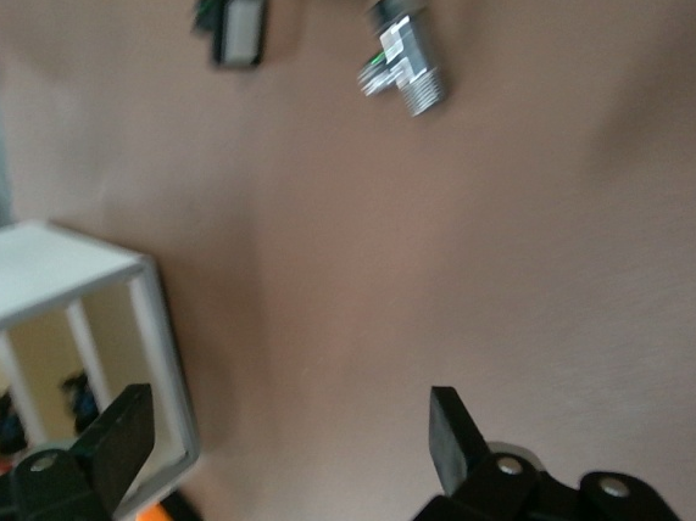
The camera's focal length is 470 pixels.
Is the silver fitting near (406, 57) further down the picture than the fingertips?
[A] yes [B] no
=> [B]
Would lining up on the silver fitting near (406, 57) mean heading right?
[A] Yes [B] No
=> [A]
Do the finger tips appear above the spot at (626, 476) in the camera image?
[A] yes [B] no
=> [A]
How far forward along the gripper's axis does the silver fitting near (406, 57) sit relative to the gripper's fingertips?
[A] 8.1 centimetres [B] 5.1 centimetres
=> [A]
